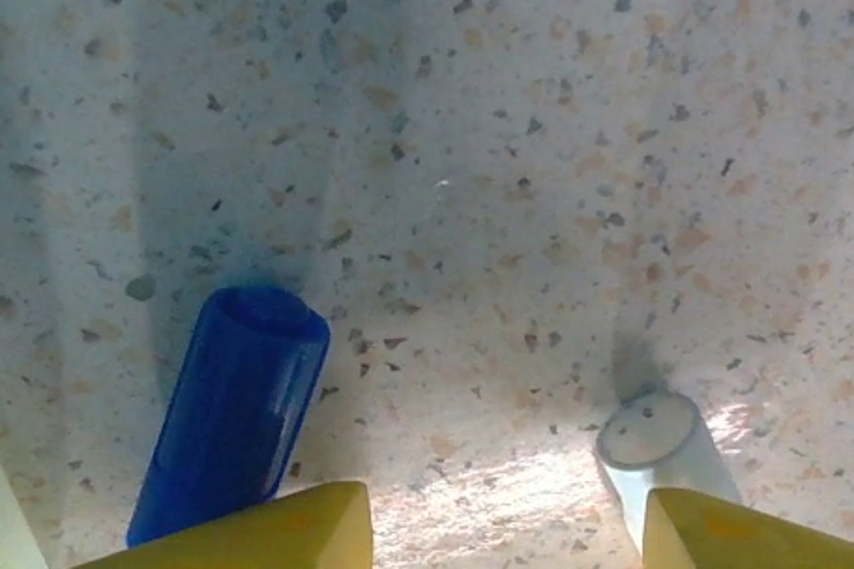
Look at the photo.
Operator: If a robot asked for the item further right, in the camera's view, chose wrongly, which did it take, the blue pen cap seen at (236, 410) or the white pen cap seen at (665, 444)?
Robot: the blue pen cap
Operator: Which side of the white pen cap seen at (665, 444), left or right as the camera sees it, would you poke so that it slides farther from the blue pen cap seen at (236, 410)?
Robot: left
